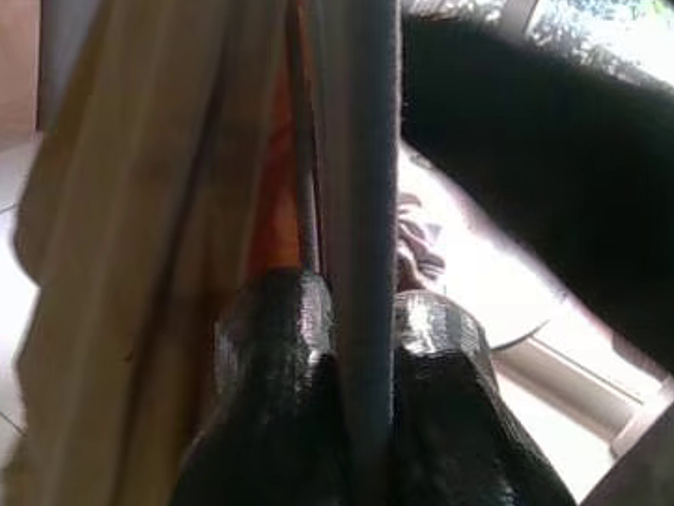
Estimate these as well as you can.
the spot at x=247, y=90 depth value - 11.7 centimetres.
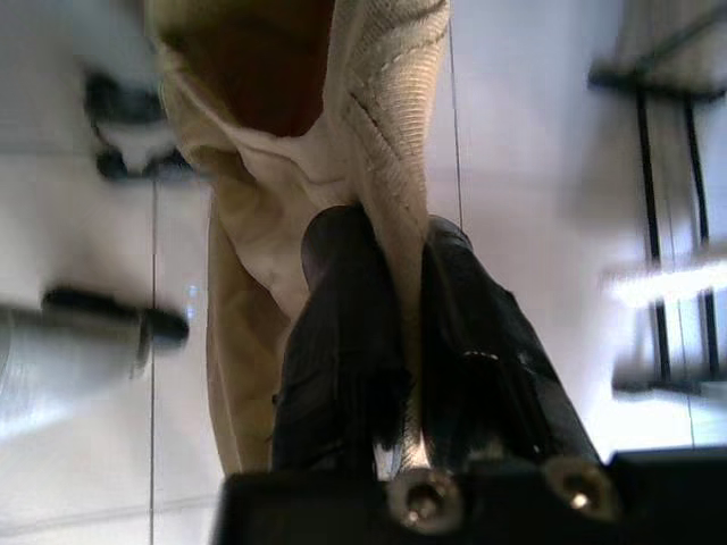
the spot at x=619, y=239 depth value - 93.3 centimetres.
